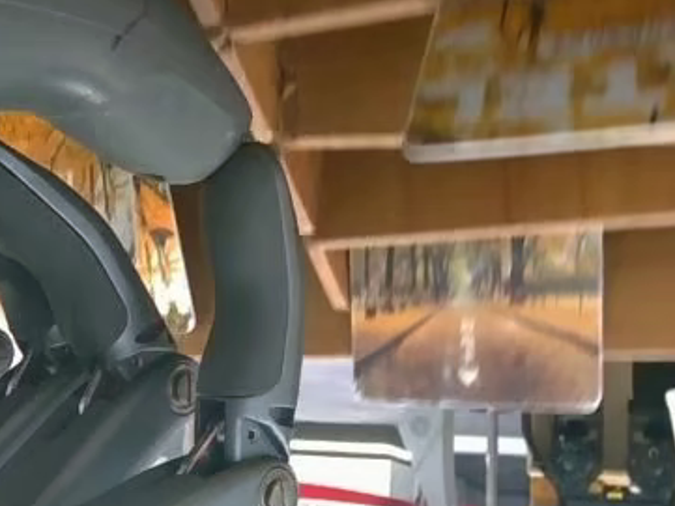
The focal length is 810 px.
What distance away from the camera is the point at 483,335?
17.7 cm

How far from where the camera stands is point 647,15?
11.3cm

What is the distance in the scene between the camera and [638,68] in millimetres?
106

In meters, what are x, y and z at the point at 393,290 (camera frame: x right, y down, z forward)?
(0.012, 0.009, 0.183)

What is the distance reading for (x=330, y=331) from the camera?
19.2 cm

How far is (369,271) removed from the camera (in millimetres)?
184

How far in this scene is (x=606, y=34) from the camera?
0.370 ft

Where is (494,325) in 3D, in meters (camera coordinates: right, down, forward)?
(0.033, 0.016, 0.177)

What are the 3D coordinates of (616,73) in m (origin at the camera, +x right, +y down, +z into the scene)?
(0.033, -0.022, 0.106)

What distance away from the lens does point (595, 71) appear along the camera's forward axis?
0.11 m

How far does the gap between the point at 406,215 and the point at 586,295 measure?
41 millimetres

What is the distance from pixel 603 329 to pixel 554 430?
6.409 feet

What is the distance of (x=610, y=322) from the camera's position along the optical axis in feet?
0.58

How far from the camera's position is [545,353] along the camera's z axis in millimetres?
174
